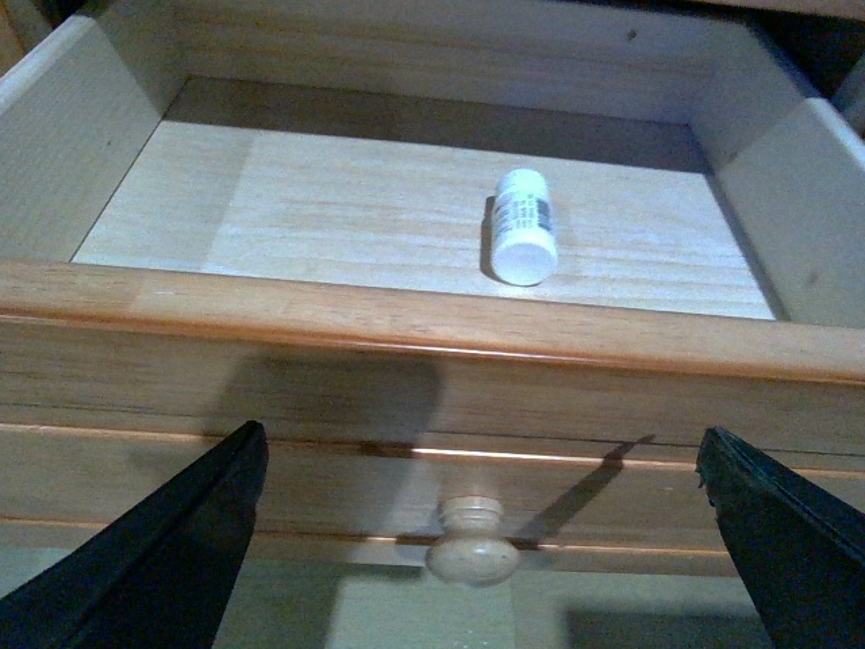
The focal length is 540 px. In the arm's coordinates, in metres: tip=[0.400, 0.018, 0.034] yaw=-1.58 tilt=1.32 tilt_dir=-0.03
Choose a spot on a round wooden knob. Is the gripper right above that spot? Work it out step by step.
Round wooden knob: pixel (473, 538)
Spot straight below the gripper: (441, 561)
Gap right in the picture ≈ 0.008 m
Gap up in the picture ≈ 0.004 m
Picture right, in the arm's axes = (cos(yaw), sin(yaw)) = (cos(-1.58), sin(-1.58)) = (-0.009, -1.000)
Picture up, in the arm's axes = (-sin(yaw), cos(yaw)) = (1.000, -0.009)
Move = gap right × picture right + gap up × picture up = 0.008 × (-0.009, -1.000) + 0.004 × (1.000, -0.009) = (0.004, -0.008) m
Target = tip + move = (0.400, 0.018) + (0.004, -0.008) = (0.404, 0.010) m
Distance to move = √(0.004² + (-0.008)²) = 0.009 m
Lined up (within 0.02 m)? 0.009 < 0.02, so yes
